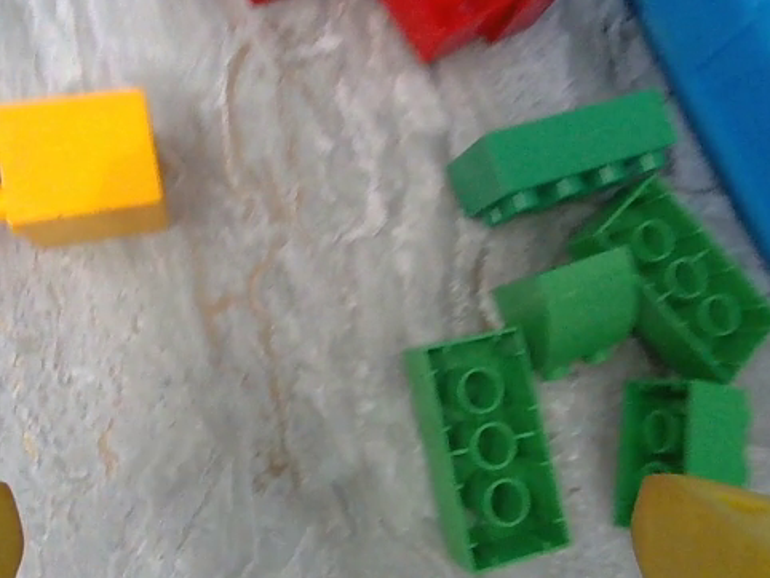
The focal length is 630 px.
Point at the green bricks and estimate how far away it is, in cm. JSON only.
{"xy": [488, 447], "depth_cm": 18.5}
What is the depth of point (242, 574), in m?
0.180
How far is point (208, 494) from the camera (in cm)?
18.2
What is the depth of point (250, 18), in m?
0.208
